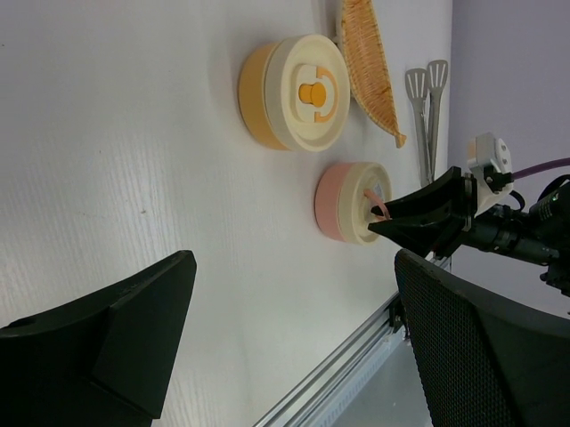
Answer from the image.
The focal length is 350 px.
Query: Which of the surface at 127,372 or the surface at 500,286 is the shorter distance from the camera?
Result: The surface at 127,372.
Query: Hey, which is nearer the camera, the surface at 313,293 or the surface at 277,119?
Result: The surface at 277,119.
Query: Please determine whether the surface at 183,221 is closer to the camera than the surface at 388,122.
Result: Yes.
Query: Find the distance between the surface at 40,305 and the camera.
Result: 24.3 cm.
